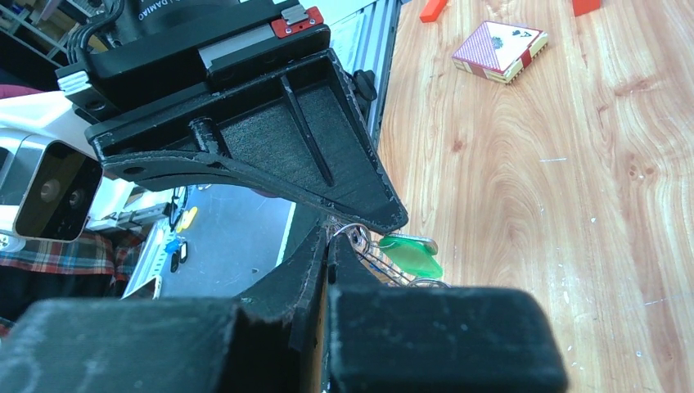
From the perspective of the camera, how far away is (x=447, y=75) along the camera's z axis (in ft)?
1.582

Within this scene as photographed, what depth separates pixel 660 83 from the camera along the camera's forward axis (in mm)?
315

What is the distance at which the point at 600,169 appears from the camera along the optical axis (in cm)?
31.0

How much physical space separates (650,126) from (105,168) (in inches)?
15.73

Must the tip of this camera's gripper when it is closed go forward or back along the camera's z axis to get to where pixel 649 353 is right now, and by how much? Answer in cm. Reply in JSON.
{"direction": "forward", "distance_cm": 8.9}

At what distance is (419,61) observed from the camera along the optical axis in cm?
53.2

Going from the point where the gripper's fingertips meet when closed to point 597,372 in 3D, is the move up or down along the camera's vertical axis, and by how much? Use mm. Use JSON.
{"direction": "down", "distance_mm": 109}

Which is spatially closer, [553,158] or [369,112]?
[553,158]

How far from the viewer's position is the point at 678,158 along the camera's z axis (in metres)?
0.280

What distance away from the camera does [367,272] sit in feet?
0.316

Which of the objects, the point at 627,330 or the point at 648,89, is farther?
the point at 648,89

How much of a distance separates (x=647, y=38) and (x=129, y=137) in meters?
0.452

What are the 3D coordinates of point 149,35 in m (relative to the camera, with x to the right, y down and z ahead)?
(-0.077, -0.063, 0.138)

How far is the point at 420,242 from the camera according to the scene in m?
0.151

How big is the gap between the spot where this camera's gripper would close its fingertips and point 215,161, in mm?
55

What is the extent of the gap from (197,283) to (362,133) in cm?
54.6

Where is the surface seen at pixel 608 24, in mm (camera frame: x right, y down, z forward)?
(285, -183, 373)

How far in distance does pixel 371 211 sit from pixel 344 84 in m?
0.054

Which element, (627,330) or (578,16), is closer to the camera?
(627,330)

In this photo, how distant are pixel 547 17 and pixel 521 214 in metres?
0.265

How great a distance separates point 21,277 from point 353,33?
0.944 m

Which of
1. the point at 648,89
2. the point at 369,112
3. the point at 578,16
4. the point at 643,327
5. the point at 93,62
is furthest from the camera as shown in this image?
the point at 369,112

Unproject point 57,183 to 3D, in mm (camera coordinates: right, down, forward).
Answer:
(-123, -5, 149)

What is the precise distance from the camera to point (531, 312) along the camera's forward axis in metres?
0.033

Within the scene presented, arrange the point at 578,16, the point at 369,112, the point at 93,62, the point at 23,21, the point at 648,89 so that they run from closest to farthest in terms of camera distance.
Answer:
1. the point at 93,62
2. the point at 648,89
3. the point at 578,16
4. the point at 369,112
5. the point at 23,21

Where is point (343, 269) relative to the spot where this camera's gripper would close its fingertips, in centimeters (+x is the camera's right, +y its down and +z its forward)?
(0.6, 0.3, -5.1)

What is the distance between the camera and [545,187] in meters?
0.332
